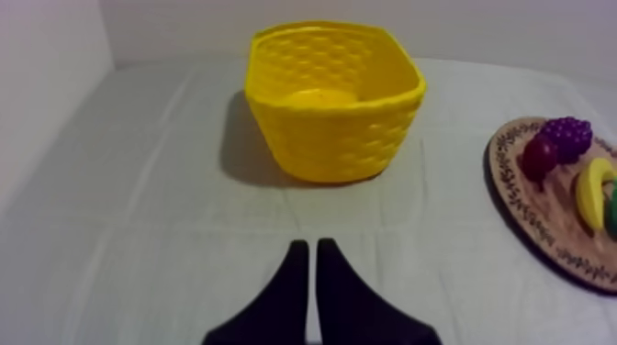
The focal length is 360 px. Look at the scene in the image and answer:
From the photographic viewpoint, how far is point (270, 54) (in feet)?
1.571

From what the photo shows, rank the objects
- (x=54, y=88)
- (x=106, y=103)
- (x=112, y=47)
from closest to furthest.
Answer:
1. (x=54, y=88)
2. (x=106, y=103)
3. (x=112, y=47)

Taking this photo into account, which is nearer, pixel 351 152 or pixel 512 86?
pixel 351 152

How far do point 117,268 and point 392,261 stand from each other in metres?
0.279

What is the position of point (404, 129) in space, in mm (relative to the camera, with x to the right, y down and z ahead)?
(102, -49, 367)

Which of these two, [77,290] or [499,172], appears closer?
[77,290]

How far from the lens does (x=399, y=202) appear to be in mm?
386

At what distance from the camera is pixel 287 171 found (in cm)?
40.8

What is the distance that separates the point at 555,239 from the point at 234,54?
2.056 feet

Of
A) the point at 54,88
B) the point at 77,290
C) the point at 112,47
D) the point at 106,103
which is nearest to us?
the point at 77,290

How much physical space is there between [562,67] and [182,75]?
0.822 metres

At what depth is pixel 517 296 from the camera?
289 millimetres

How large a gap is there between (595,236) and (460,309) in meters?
0.226

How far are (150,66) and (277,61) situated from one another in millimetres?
333

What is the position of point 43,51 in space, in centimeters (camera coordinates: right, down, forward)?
(-43.6, -20.4, 43.9)

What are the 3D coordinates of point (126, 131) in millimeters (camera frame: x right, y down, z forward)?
(-282, -68, 498)

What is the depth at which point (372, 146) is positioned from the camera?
36.0 centimetres

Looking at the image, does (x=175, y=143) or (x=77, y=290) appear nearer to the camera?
(x=77, y=290)

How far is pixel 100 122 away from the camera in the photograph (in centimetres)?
52.0

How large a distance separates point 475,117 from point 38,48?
713mm

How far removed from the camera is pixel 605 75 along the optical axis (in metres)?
0.627

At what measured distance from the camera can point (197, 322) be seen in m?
0.282

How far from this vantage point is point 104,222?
36.5 centimetres
